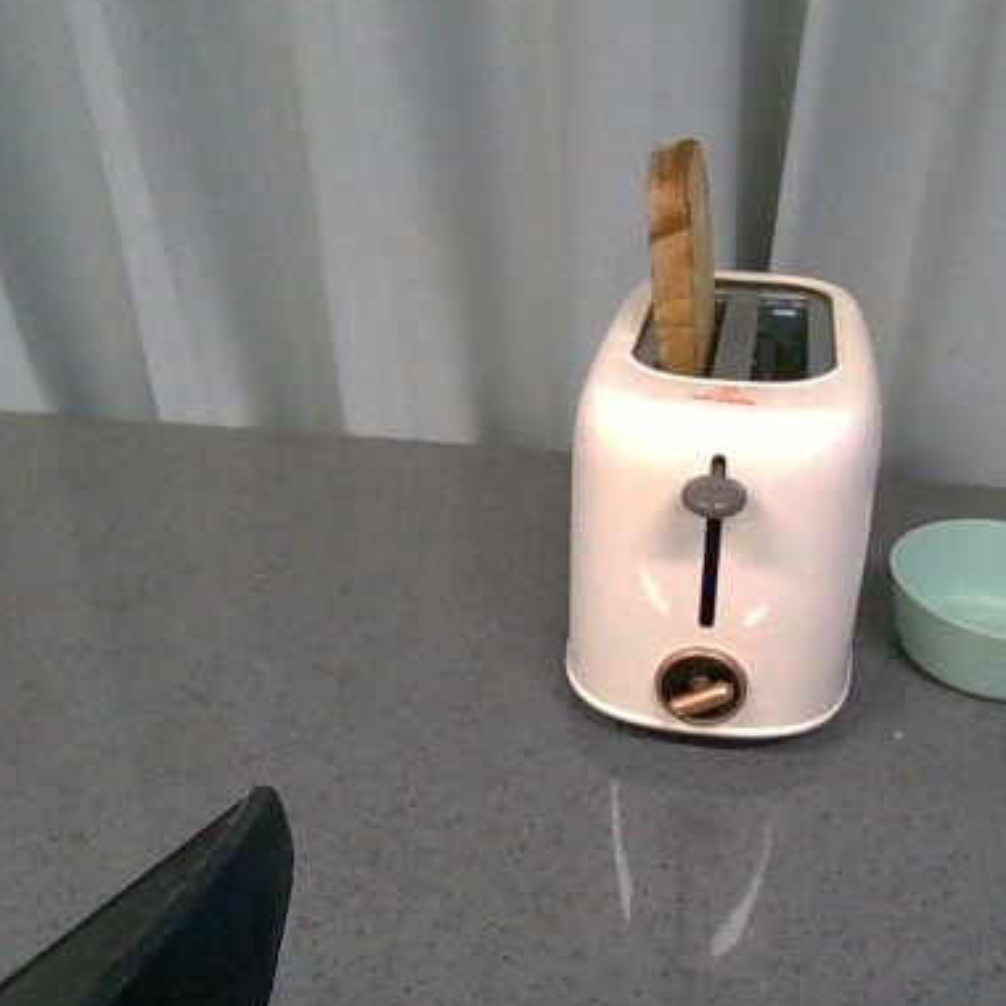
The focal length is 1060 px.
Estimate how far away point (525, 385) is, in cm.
75.6
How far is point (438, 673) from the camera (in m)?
0.53
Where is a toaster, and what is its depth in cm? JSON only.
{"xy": [724, 483], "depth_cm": 38.7}
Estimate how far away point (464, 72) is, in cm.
64.8
